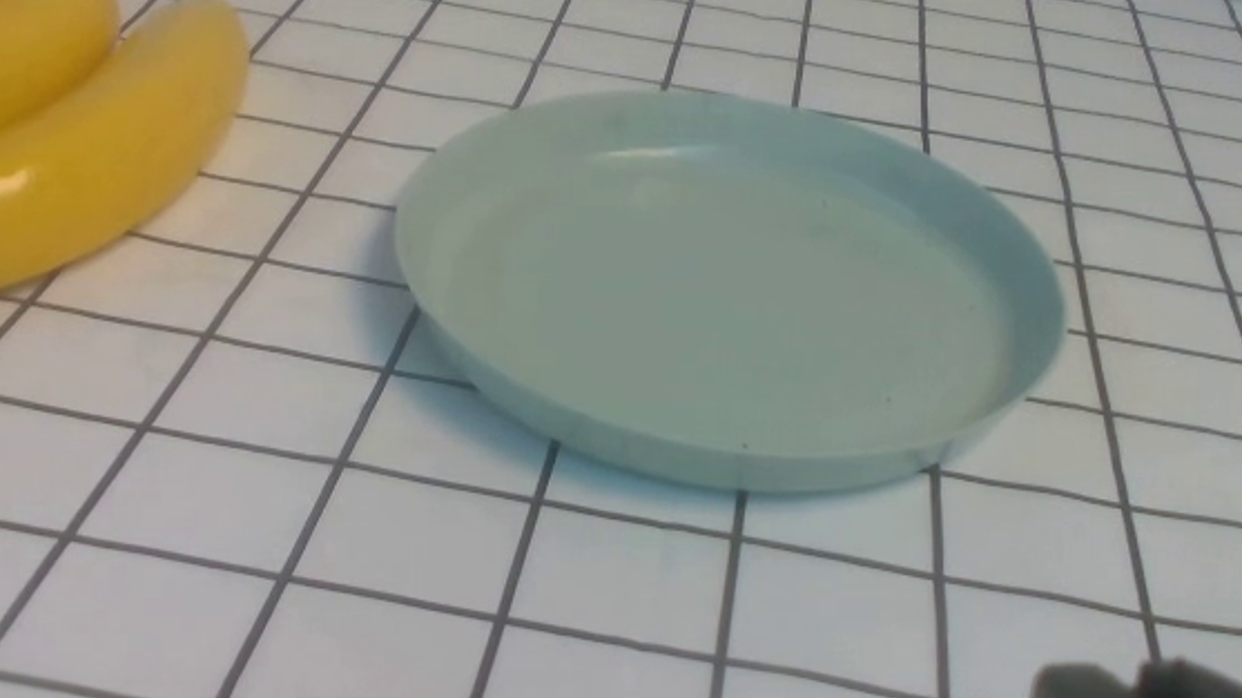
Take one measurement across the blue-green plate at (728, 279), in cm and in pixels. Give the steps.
Physical size ~ 18.7 cm
Edge pixels: (394, 227), (1054, 359)
Apparent size = sqrt((1054 - 394)**2 + (359 - 227)**2) = 673 px
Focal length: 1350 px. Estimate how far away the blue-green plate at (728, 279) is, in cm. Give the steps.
Distance from the camera = focal length * physical size / apparent size = 1350 * 18.7 / 673 = 37.5 cm
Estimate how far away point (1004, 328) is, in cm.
40.0
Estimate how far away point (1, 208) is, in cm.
35.5
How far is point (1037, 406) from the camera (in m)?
0.387
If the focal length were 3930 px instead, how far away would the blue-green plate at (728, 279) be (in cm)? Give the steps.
Distance from the camera = focal length * physical size / apparent size = 3930 * 18.7 / 673 = 109.2 cm
